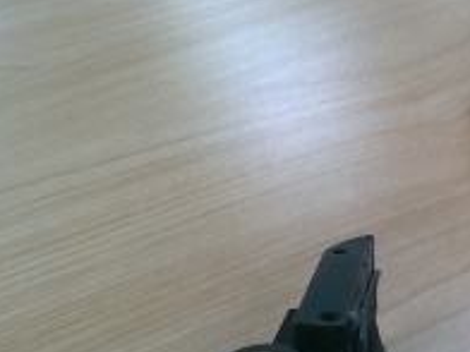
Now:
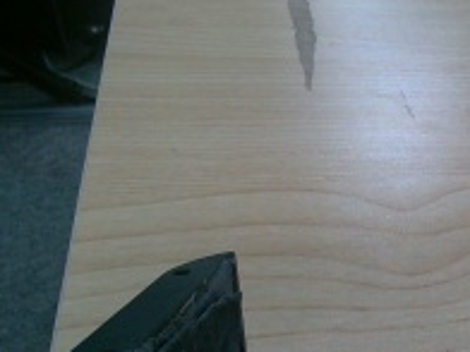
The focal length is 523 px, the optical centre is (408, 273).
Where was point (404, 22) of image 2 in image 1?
out of view
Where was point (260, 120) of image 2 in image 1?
out of view
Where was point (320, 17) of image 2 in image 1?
out of view
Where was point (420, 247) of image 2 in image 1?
out of view
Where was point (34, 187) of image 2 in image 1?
out of view
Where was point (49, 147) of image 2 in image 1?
out of view
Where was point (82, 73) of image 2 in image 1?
out of view
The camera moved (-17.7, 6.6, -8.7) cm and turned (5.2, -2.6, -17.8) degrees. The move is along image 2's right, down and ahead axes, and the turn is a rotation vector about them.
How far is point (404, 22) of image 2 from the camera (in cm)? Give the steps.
Same point in image 1: out of view, so can't triangulate
Estimated depth ≈ 23.4 cm
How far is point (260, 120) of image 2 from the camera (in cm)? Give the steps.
Same point in image 1: out of view, so can't triangulate
Estimated depth ≈ 17.5 cm
